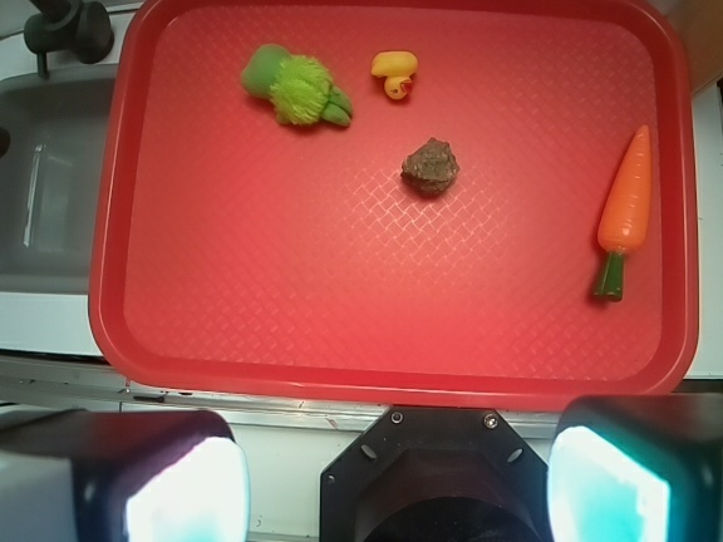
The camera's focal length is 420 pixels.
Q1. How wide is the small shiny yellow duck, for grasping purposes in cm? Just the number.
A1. 2.8

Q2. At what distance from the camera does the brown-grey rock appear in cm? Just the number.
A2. 26.8

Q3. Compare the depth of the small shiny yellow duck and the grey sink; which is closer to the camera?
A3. small shiny yellow duck

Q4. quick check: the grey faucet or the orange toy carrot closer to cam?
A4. orange toy carrot

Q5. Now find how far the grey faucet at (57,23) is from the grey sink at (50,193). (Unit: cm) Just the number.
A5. 14.5

